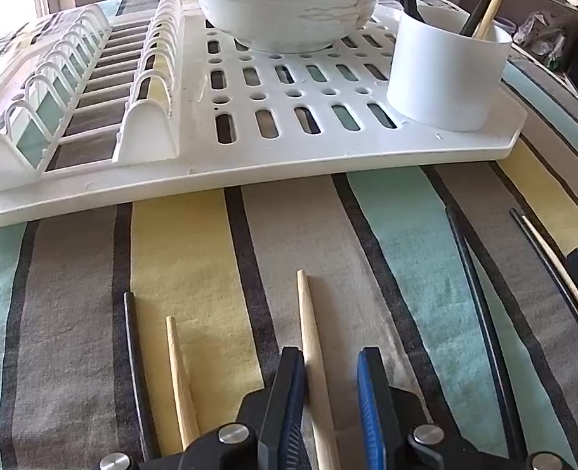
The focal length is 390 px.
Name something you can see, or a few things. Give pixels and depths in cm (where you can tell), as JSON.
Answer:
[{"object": "shorter-looking wooden chopstick", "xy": [177, 373], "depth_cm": 12.1}, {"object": "curved black chopstick", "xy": [476, 296], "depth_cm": 14.6}, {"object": "pale wooden chopstick", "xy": [315, 366]}, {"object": "white slotted plastic dish rack", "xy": [273, 169], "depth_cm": 17.2}, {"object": "striped tablecloth", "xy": [401, 221], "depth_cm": 17.5}, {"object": "white round plastic utensil cup", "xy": [445, 75], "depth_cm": 18.6}]

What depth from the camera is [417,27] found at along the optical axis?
0.180 meters

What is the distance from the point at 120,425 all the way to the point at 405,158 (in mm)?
167

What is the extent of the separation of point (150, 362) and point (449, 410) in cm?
10.6

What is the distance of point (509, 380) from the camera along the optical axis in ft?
0.394

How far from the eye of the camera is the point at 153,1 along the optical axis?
1.303 feet

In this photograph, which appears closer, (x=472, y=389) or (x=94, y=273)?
(x=472, y=389)

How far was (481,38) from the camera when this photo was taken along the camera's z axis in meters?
0.198

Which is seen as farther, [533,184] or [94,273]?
[533,184]

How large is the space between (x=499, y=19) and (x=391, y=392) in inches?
66.45

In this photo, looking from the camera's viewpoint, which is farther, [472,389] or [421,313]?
[421,313]

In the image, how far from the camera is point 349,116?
0.219 meters

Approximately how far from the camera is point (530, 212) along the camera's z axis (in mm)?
188

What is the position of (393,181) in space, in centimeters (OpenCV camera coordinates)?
(5.3, -2.8, 19.3)

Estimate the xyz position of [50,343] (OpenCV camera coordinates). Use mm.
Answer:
(-93, 39, 126)

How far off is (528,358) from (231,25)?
27.0cm

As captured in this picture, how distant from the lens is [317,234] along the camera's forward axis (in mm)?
167

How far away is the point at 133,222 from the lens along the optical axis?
0.167 metres
